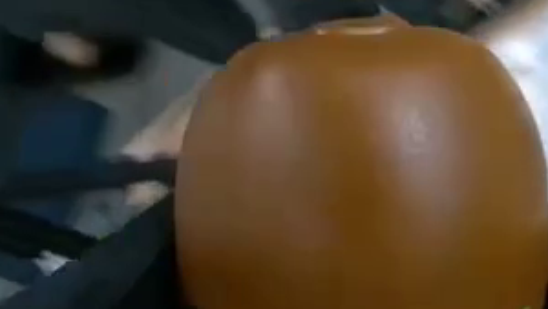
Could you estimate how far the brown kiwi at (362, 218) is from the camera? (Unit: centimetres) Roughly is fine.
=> 6 cm.
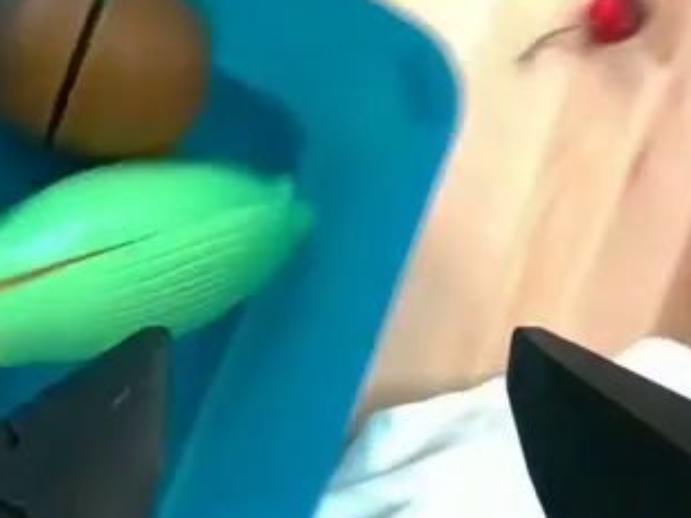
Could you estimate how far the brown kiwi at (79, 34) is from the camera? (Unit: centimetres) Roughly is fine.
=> 16 cm.
